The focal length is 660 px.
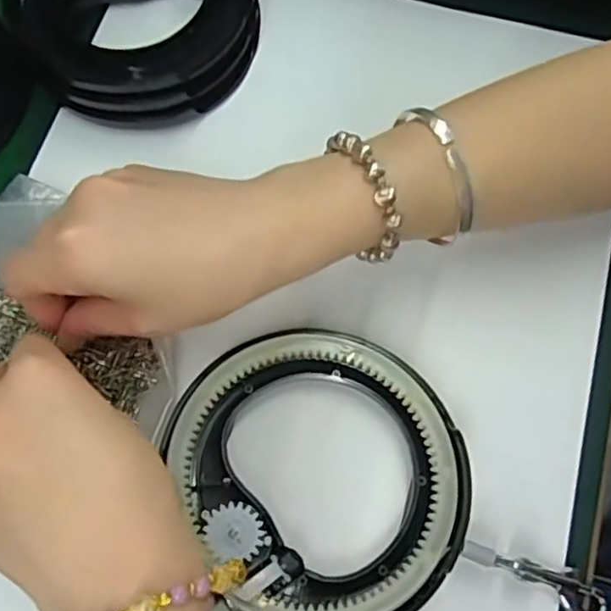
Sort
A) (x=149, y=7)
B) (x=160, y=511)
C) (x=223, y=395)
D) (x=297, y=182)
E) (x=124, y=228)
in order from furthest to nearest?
(x=149, y=7) → (x=223, y=395) → (x=297, y=182) → (x=124, y=228) → (x=160, y=511)

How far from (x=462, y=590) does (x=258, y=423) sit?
11.6cm

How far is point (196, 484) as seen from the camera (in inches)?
11.01

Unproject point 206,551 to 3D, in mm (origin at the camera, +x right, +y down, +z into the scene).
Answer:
(-41, 102, 267)

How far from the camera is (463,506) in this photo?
284mm

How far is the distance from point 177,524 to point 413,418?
12.7 cm

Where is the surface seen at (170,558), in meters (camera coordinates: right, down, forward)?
(-0.042, 0.078, 0.197)

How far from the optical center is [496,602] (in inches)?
11.50

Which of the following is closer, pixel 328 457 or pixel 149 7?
pixel 328 457

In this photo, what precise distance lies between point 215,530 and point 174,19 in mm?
303

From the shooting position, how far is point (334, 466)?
0.309 m

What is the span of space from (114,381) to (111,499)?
0.103 meters

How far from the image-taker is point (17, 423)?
0.212 meters

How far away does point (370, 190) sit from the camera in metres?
0.248

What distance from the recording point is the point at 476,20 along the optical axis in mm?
406

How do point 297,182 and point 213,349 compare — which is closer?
point 297,182

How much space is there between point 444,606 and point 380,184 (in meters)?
0.186

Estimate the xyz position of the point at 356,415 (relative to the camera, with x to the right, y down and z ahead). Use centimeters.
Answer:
(2.3, 5.2, 31.2)

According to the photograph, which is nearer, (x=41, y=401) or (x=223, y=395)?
(x=41, y=401)

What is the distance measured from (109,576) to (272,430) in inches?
5.05

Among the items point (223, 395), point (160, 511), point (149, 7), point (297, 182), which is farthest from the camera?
point (149, 7)

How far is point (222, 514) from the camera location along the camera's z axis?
0.896 feet

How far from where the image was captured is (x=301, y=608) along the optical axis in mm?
263
